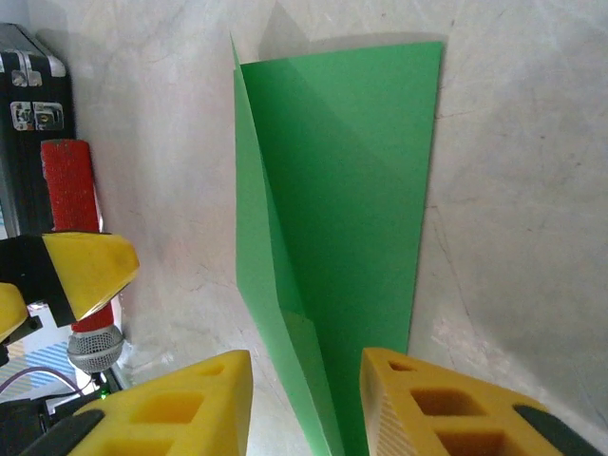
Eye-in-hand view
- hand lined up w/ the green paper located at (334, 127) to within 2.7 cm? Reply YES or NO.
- NO
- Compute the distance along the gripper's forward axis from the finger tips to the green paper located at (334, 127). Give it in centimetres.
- Approximately 5.7 cm
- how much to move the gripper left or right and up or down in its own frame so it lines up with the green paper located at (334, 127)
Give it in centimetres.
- Right by 1.0 cm, up by 4.8 cm
